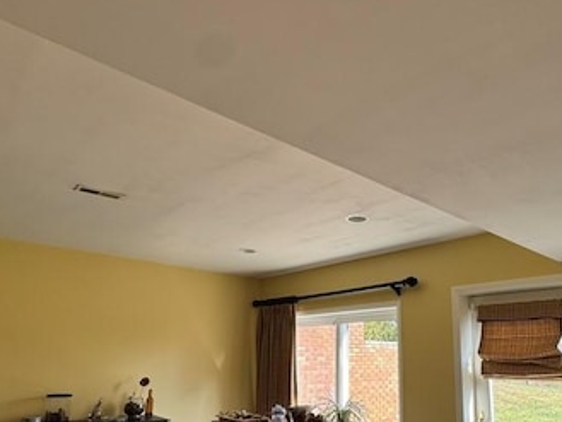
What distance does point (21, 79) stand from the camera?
1.89 meters

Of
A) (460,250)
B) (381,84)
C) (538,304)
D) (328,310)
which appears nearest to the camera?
(381,84)

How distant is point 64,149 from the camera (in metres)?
2.43

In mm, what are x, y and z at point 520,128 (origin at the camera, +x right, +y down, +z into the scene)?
(764, -249, 1391)

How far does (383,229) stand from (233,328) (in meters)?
2.75

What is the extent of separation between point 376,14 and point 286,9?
0.19 m

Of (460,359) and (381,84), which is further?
(460,359)

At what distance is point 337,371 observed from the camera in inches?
184

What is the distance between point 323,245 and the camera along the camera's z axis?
4134mm

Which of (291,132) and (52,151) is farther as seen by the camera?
(52,151)

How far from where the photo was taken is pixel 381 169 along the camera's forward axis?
5.55 feet

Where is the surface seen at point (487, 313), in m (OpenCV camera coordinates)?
(1.73, 0.86, 3.45)

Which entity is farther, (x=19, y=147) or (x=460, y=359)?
(x=460, y=359)

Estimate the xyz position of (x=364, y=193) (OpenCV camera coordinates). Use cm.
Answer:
(56, -9, 286)

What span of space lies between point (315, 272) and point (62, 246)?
2.61 m

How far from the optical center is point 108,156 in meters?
2.48

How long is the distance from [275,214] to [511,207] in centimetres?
169

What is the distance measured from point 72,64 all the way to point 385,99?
1160 millimetres

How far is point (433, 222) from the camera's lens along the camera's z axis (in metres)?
3.38

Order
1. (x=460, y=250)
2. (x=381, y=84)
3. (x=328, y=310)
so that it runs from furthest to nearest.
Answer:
(x=328, y=310) → (x=460, y=250) → (x=381, y=84)

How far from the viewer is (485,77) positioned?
117 cm

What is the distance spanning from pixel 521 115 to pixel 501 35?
1.25 feet

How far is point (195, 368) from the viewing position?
5.11m
